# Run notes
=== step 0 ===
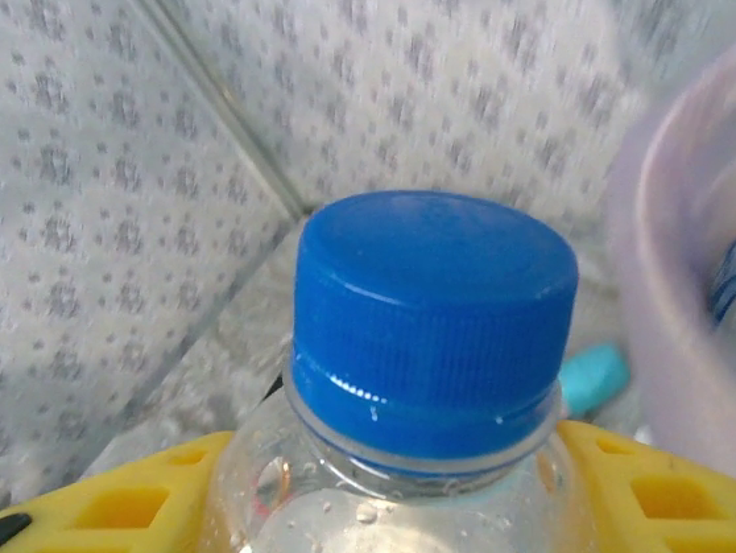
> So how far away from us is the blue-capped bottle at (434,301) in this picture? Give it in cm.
approximately 5.7 cm
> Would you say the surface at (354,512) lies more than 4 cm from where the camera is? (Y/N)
Y
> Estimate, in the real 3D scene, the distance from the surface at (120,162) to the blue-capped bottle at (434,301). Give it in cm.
approximately 74.7 cm
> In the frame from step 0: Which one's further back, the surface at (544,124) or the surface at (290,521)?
the surface at (544,124)
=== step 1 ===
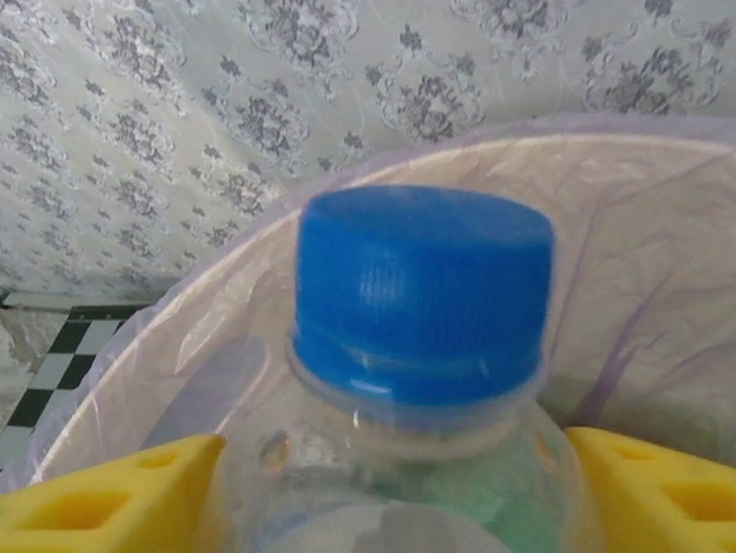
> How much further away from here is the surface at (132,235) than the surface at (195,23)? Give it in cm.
approximately 23.4 cm
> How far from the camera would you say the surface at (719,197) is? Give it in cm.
approximately 14.4 cm
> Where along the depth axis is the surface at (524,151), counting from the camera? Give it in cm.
approximately 15.7 cm
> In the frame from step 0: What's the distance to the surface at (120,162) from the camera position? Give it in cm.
approximately 70.3 cm
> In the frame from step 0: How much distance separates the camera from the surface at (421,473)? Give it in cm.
approximately 6.3 cm
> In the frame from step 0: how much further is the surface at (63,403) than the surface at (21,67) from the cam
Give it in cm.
approximately 9.6 cm
